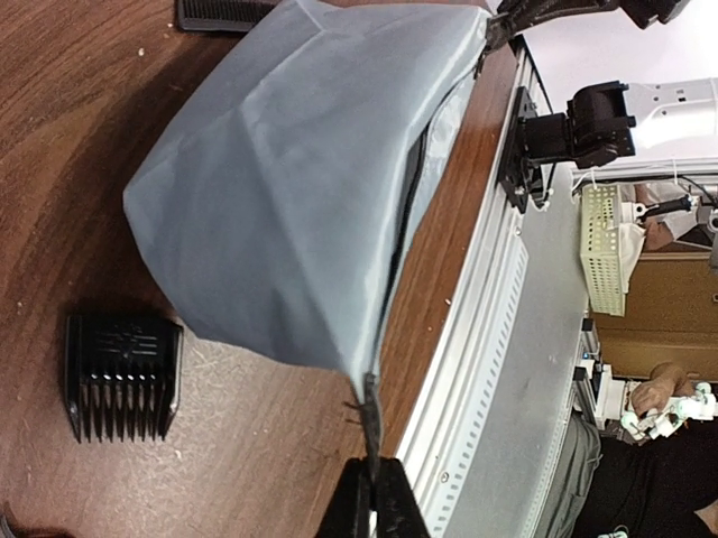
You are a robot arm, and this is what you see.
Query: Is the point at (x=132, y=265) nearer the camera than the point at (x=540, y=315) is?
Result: yes
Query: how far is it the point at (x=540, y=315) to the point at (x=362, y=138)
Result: about 46.6 cm
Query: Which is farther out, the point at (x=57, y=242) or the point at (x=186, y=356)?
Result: the point at (x=186, y=356)
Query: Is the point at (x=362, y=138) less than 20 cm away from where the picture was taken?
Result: yes
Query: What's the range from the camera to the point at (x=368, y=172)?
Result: about 9.0 cm
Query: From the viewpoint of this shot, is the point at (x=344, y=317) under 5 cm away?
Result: no
